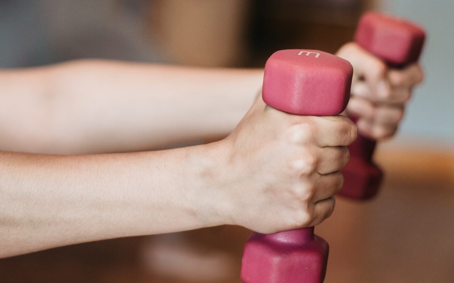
1. Whats the length of the pink dumbbell at (395, 54)
[centimetres] A rough figure will do.
17 centimetres
2. What's the depth to the pink dumbbell at (395, 54) in centimetres? A rough figure will do.
70 centimetres
